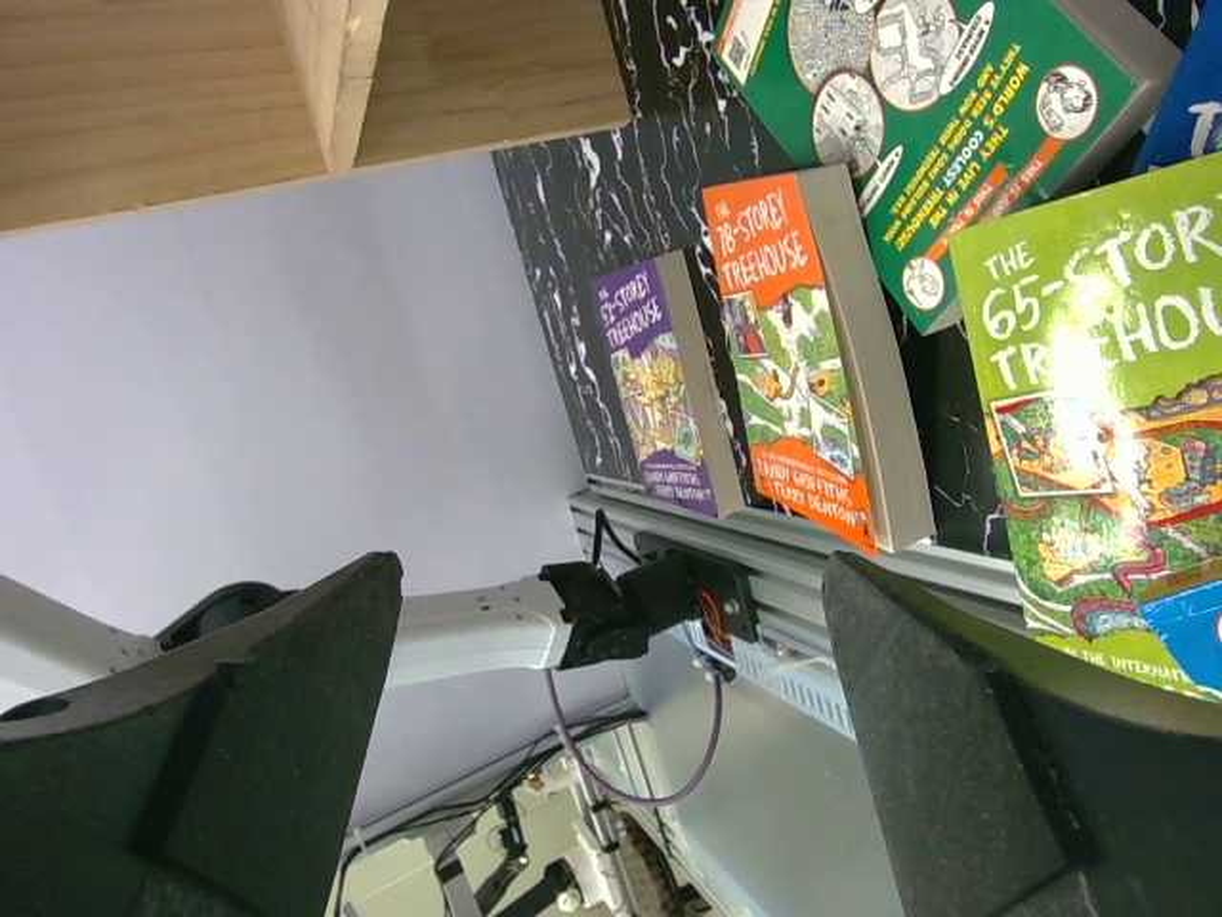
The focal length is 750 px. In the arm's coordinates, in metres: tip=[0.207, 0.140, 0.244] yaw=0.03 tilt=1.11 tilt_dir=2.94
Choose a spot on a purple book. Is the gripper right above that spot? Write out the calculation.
Purple book: at (646, 300)
Spot straight below the gripper: (1177, 350)
Gap right in the picture ≈ -0.352 m
Gap up in the picture ≈ -0.136 m (measured parallel to the ground, though from here the point appears above the landing spot)
Picture right, in the arm's axes = (cos(yaw), sin(yaw)) = (cos(0.03), sin(0.03)) = (1.000, 0.030)
Picture up, in the arm's axes = (-sin(yaw), cos(yaw)) = (-0.030, 1.000)
Move = gap right * picture right + gap up * picture up = -0.352 * (1.000, 0.030) + (-0.136) * (-0.030, 1.000) = (-0.348, -0.147) m
Goal = tip + move = (0.207, 0.140) + (-0.348, -0.147) = (-0.141, -0.007) m
Distance to move = sqrt((-0.348)^2 + (-0.147)^2) = 0.378 m
Lined up (within 0.02 m)? 0.378 >= 0.02, so no
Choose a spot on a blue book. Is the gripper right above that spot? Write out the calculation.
Blue book: at (1186, 132)
Spot straight below the gripper: (1177, 350)
Gap right in the picture ≈ -0.032 m
Gap up in the picture ≈ 0.051 m
Picture right, in the arm's axes = (cos(yaw), sin(yaw)) = (cos(0.03), sin(0.03)) = (1.000, 0.030)
Picture up, in the arm's axes = (-sin(yaw), cos(yaw)) = (-0.030, 1.000)
Move = gap right * picture right + gap up * picture up = -0.032 * (1.000, 0.030) + 0.051 * (-0.030, 1.000) = (-0.034, 0.050) m
Goal = tip + move = (0.207, 0.140) + (-0.034, 0.050) = (0.173, 0.190) m
Distance to move = sqrt((-0.034)^2 + 0.050^2) = 0.060 m
Lined up (within 0.02 m)? 0.060 >= 0.02, so no
